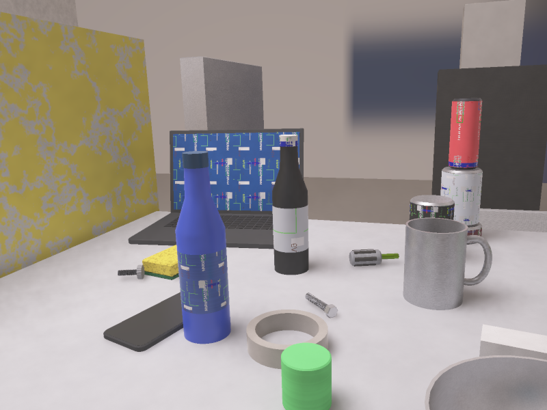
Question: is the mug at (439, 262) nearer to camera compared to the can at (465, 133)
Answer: Yes

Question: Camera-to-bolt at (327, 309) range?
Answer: 60.7 cm

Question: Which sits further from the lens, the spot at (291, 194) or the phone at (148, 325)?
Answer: The spot at (291, 194)

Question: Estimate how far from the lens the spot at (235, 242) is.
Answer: 90.8 cm

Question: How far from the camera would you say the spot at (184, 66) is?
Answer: 215.1 cm

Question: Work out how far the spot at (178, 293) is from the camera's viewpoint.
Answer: 68.1 cm

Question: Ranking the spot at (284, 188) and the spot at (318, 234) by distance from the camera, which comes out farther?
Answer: The spot at (318, 234)

